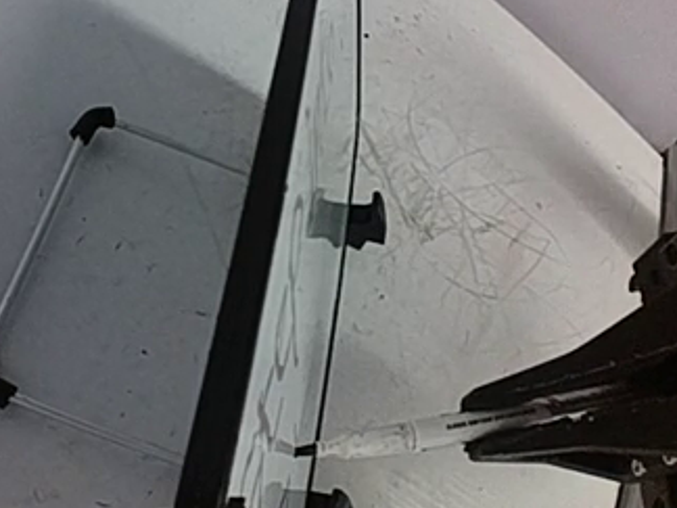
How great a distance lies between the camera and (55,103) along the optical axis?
1.123 feet

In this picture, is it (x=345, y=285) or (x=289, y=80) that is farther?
(x=345, y=285)

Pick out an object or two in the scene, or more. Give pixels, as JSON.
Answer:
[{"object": "wire stand", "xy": [44, 249]}]

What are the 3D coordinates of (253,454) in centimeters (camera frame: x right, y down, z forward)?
(-1.3, 3.2, 10.9)

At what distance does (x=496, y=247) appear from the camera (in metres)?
0.470

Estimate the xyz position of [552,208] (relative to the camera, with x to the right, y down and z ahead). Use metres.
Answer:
(0.164, -0.032, 0.529)

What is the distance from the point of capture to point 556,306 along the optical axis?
0.476m

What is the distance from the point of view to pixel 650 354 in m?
0.201

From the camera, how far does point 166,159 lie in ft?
1.194

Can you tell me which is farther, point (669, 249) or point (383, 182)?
point (383, 182)

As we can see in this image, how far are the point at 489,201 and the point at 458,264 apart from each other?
7.3cm

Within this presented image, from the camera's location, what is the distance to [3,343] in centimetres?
27.2

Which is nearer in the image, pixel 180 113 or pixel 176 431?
pixel 176 431

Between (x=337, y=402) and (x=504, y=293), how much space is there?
15.6 centimetres

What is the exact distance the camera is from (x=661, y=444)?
0.629 ft

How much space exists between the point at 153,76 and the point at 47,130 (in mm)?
80

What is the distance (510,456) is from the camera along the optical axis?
0.208 meters

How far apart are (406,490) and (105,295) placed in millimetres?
174
